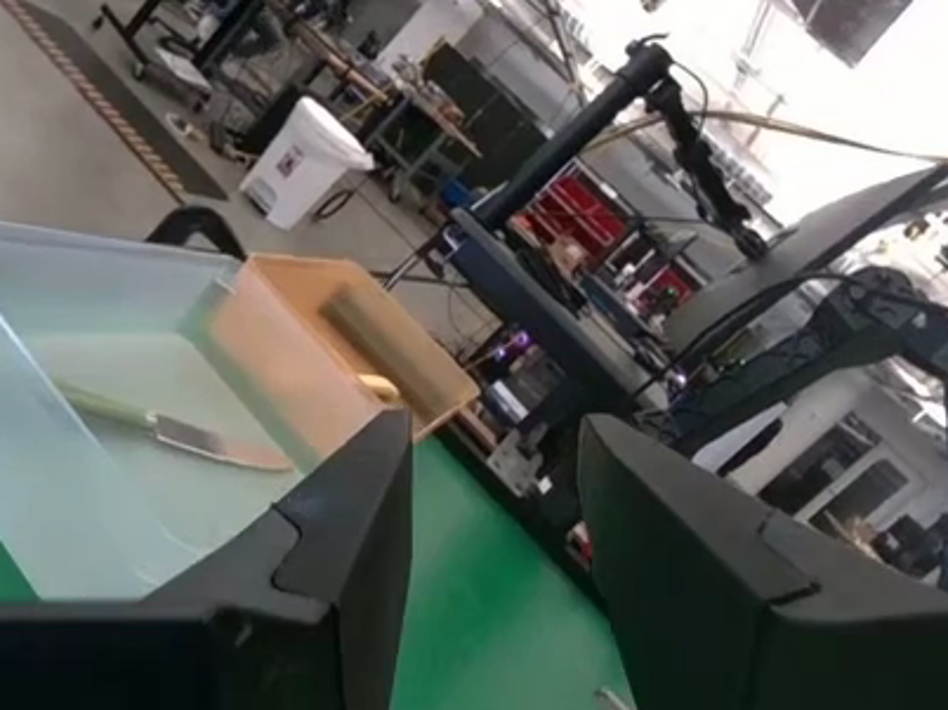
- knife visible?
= Yes.
